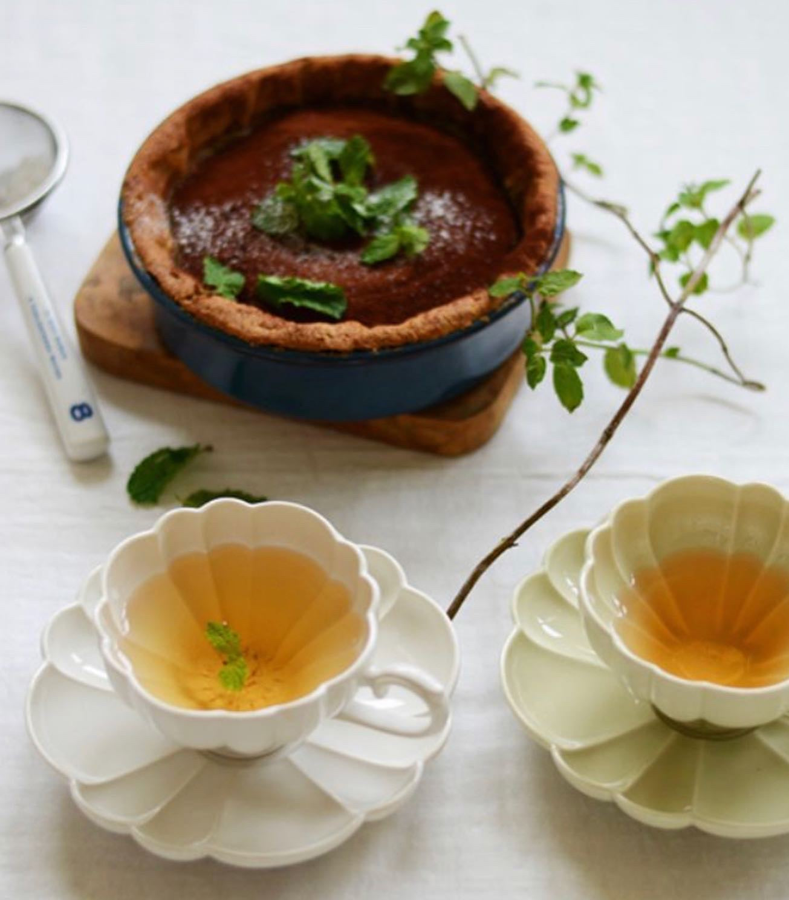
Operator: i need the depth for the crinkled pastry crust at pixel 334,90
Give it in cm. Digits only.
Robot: 104
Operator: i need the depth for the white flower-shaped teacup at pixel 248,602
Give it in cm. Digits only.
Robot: 83
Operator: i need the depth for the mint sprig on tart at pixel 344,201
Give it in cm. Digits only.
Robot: 97
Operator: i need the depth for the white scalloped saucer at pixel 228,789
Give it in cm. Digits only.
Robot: 81
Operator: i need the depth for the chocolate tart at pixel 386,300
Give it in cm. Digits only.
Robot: 94
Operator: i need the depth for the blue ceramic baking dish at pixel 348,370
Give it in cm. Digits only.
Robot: 92
